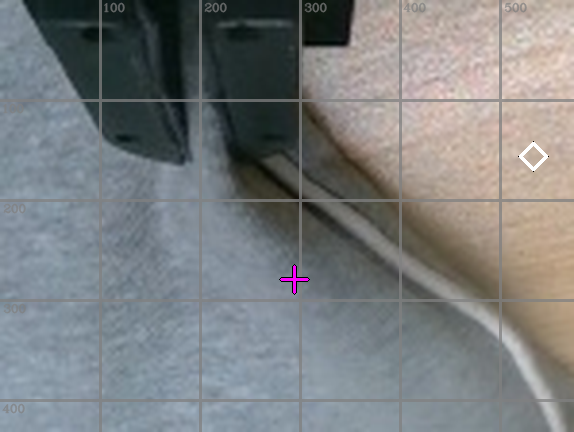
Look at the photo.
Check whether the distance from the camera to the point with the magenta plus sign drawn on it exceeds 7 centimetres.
Yes.
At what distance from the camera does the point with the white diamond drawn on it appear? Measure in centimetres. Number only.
11.7
